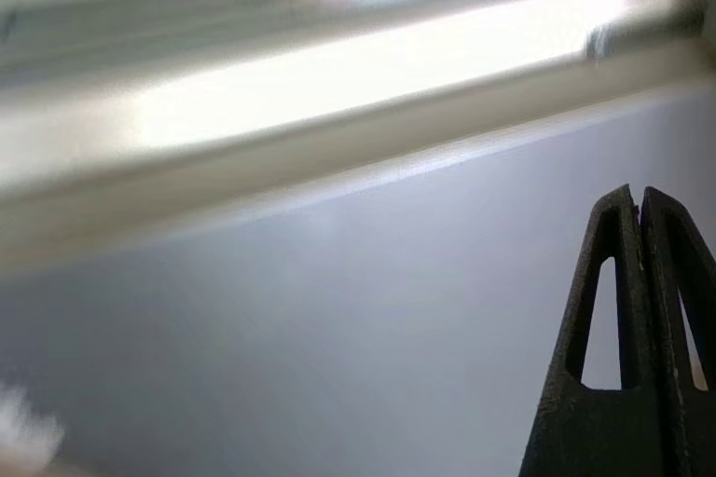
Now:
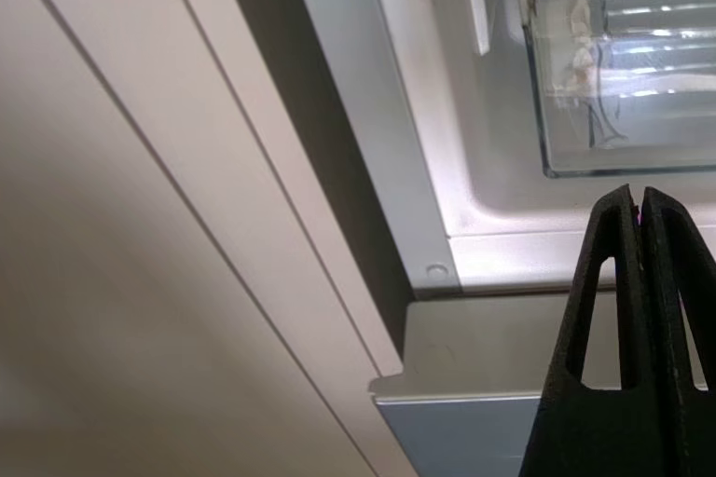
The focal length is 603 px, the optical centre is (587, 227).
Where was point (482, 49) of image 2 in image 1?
out of view
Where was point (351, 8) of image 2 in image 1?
out of view
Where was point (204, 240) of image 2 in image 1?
out of view
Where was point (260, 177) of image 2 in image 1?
out of view
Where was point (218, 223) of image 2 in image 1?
out of view
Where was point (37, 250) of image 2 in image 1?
out of view
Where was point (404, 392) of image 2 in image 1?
out of view
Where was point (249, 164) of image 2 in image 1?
out of view
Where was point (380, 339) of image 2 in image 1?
out of view
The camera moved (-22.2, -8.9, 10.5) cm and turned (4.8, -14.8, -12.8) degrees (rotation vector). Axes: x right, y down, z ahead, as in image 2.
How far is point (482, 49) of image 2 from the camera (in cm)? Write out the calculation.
In image 1: out of view, so can't triangulate
Depth: about 24.3 cm
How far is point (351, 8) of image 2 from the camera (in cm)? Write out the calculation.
In image 1: out of view, so can't triangulate
Depth: about 21.4 cm
